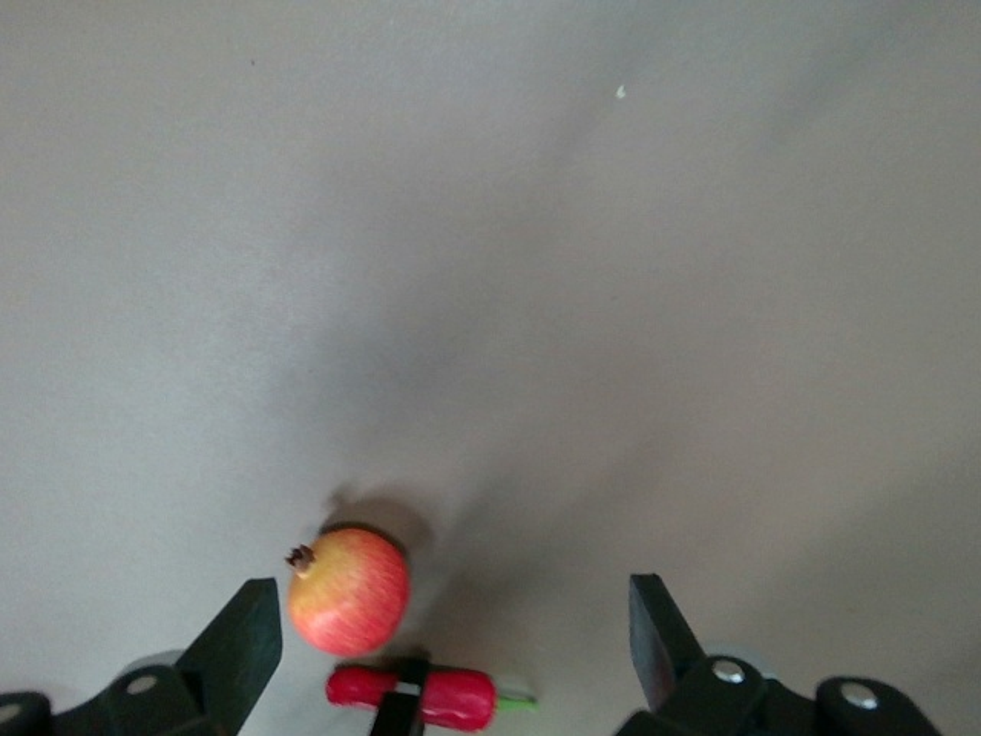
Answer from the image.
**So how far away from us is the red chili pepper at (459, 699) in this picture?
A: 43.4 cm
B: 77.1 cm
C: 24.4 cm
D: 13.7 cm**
A

